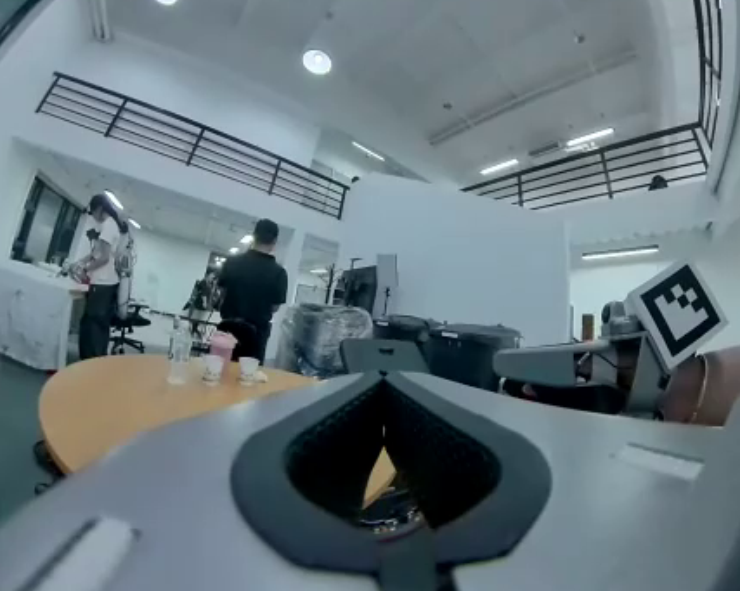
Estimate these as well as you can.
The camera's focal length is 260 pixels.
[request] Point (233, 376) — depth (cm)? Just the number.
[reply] 96.1
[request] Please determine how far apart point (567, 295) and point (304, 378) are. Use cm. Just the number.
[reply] 208.6
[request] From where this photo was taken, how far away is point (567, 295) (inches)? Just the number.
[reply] 73.8
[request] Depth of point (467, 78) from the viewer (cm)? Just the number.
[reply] 430.1
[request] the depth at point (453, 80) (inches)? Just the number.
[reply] 174.5
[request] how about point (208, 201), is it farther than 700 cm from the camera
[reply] No.
